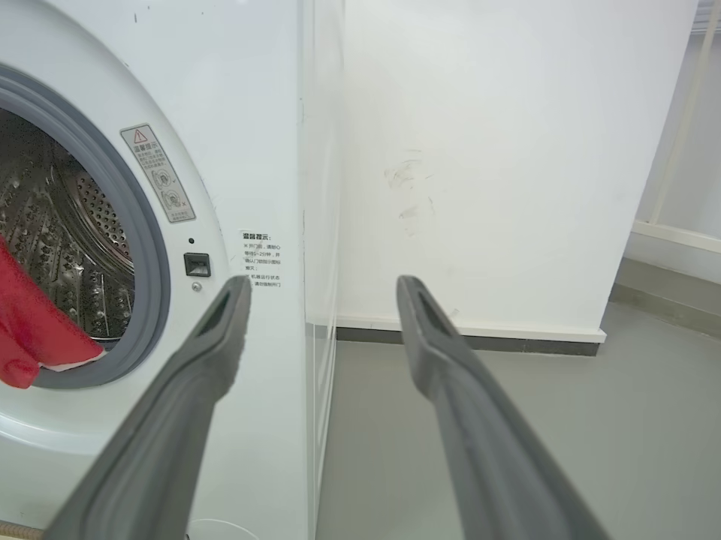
sensor-to-point <408, 26> distance - 29.4 in.
far object point <294, 442> vs the white wall at <478, 149> - The white wall at <478, 149>.
point <531, 389> depth (from camera) - 36.1 in.
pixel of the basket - Not found.
